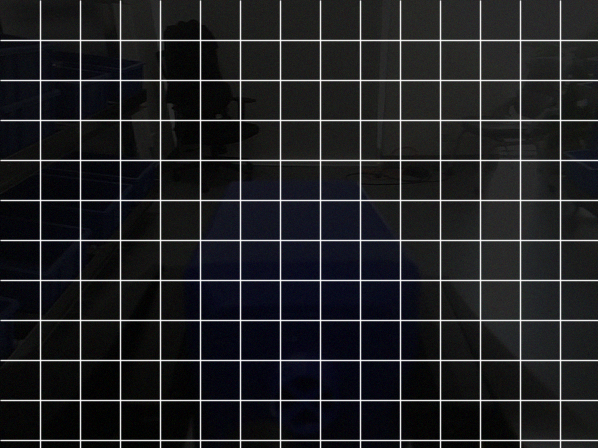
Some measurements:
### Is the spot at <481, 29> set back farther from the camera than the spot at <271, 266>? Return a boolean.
true

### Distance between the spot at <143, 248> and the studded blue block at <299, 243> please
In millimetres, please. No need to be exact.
around 2409mm

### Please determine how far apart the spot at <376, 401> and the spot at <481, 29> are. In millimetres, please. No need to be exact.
around 3681mm

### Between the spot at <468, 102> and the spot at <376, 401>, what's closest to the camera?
the spot at <376, 401>

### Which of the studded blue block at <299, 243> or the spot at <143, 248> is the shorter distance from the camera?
the studded blue block at <299, 243>

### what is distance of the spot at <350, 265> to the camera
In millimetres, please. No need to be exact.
around 80mm

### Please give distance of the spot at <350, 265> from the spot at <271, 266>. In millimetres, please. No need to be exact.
around 14mm

